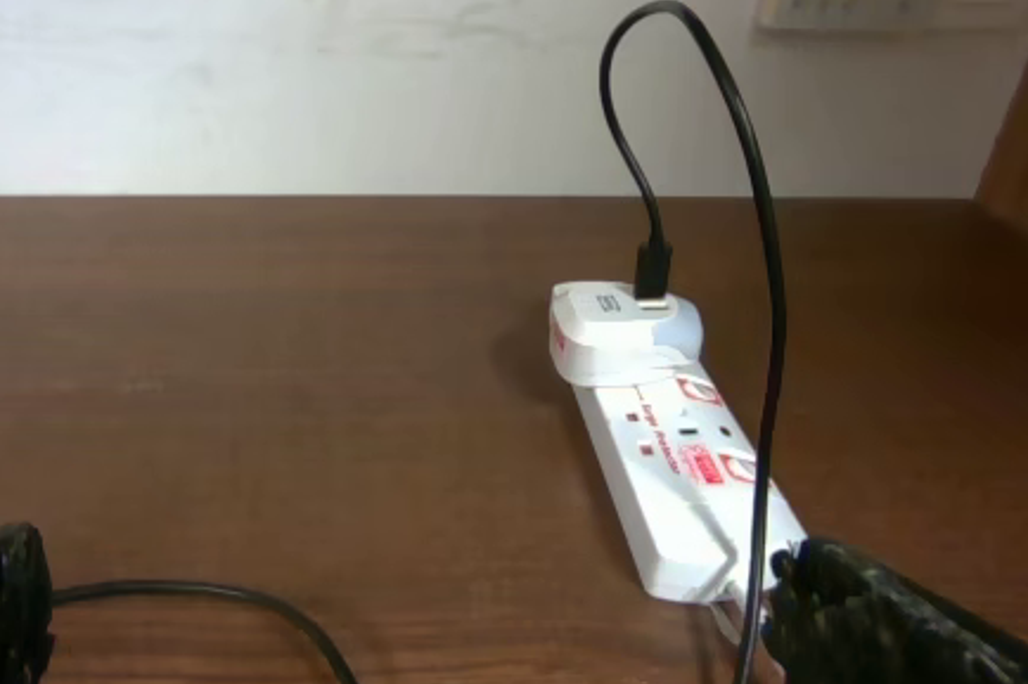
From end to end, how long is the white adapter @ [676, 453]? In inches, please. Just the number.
6.1
